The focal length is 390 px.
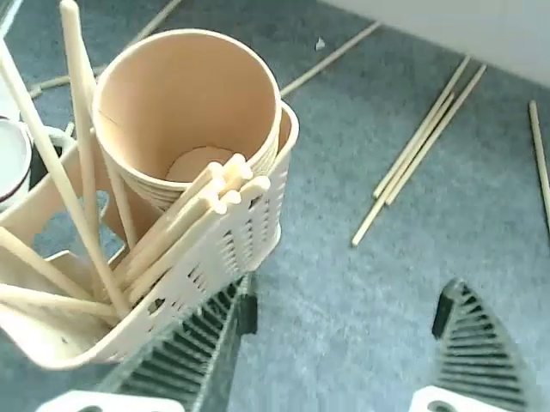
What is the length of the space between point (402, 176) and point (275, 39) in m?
0.212

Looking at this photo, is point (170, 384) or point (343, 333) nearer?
point (170, 384)

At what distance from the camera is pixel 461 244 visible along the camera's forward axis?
0.348 metres

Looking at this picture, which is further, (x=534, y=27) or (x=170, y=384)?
(x=534, y=27)

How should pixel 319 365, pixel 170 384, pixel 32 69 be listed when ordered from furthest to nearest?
pixel 32 69, pixel 319 365, pixel 170 384

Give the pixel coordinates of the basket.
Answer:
(215, 265)

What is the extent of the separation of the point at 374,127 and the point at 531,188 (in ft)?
0.515

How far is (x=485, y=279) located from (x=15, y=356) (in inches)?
15.49

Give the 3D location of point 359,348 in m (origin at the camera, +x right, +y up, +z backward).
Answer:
(0.070, -0.117, -0.314)

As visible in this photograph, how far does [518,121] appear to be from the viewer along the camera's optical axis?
0.400 meters

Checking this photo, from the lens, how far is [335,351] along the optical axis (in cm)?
31.3

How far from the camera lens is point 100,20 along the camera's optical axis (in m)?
0.455

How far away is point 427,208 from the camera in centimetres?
36.2

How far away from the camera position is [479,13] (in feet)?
1.312

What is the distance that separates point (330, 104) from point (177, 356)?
1.175 feet

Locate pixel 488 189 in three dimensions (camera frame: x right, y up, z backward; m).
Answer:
(0.204, 0.013, -0.370)

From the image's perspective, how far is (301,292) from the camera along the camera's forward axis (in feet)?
1.090

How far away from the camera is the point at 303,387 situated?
303 millimetres
